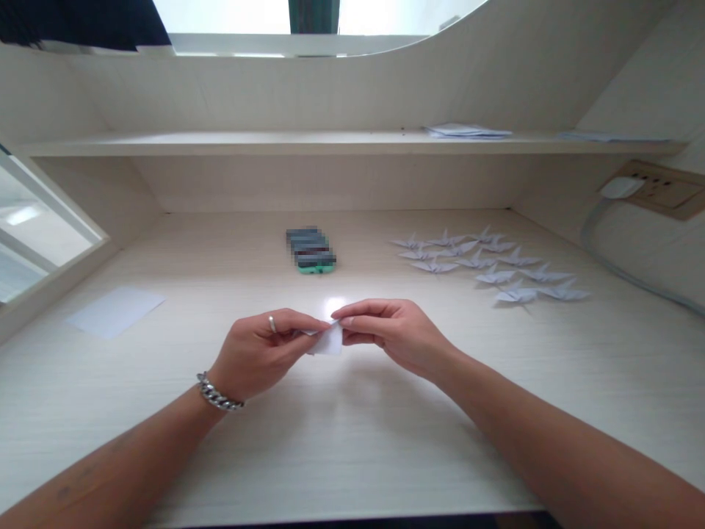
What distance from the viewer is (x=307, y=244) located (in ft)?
1.397

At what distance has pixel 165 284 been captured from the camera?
0.360 meters

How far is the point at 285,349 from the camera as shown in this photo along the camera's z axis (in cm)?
19.5

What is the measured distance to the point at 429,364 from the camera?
21.7 cm

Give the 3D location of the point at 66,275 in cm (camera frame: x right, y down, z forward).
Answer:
(-46.4, 2.4, 31.5)

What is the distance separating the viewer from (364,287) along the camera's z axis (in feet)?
1.305

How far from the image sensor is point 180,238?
0.553 m

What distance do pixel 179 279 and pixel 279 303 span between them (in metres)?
0.199

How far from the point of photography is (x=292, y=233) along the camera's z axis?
1.527ft

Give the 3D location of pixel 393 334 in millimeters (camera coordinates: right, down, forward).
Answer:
(36, 86, 218)

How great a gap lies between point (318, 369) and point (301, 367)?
0.021 meters

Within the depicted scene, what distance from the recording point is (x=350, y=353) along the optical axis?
0.292 metres

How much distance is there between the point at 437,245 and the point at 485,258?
0.092 meters

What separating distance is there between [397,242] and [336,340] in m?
0.343

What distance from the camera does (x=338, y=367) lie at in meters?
0.274

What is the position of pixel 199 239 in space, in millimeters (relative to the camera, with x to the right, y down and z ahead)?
(-404, -89, 561)

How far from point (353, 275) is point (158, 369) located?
1.060 ft
